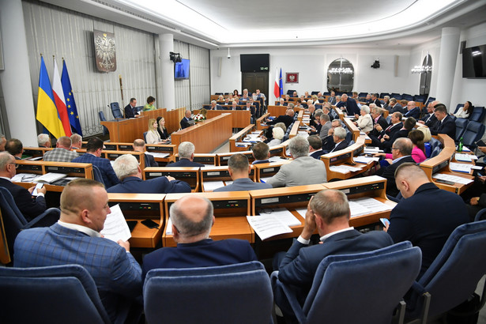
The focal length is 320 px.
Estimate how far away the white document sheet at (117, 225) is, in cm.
239.6
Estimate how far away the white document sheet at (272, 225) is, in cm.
251.2
